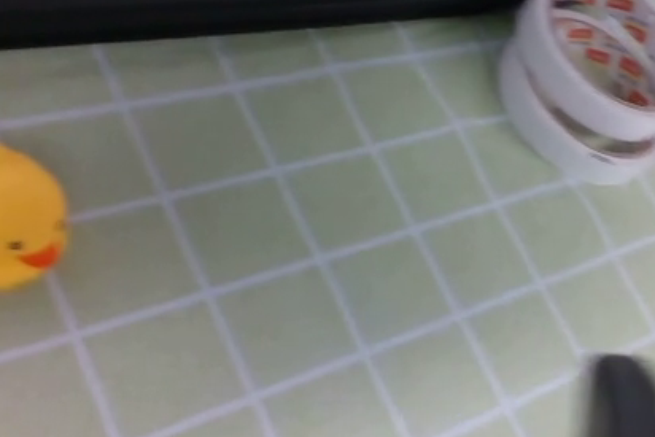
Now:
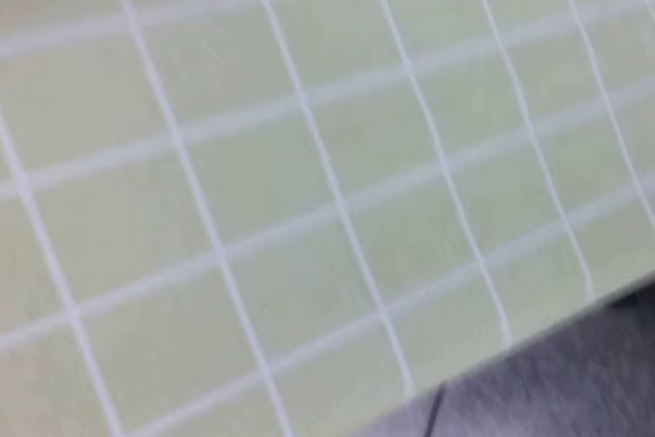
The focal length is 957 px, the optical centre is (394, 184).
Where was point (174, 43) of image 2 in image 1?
out of view
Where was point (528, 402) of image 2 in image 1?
out of view
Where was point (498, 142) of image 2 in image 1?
out of view
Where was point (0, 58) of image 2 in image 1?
out of view
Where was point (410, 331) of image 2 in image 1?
out of view
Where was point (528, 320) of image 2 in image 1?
out of view
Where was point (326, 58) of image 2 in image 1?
out of view
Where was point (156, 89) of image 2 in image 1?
out of view
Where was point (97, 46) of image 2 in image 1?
out of view
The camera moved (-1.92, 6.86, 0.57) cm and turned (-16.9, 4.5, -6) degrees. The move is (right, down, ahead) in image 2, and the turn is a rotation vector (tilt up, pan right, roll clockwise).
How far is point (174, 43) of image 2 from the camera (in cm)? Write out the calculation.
Match in image 1: out of view, so can't triangulate
Depth ~ 31.2 cm
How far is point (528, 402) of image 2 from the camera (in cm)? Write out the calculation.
Match in image 1: out of view, so can't triangulate
Depth ~ 120.1 cm
